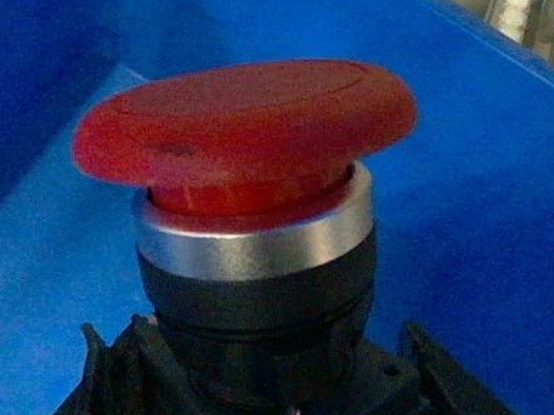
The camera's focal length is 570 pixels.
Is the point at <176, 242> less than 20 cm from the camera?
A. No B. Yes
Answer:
B. Yes
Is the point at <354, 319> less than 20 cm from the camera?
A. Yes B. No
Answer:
A. Yes
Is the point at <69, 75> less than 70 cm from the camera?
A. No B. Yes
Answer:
B. Yes
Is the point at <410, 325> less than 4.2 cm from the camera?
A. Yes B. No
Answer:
B. No
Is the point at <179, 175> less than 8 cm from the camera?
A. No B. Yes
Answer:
B. Yes
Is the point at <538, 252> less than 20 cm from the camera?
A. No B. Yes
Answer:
A. No
